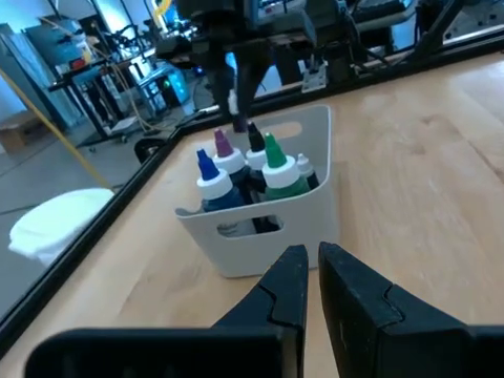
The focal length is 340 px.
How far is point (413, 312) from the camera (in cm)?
6.3
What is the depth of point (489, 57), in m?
0.594
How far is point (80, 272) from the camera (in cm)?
41.7
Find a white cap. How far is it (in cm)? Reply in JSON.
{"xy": [280, 176], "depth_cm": 25.9}
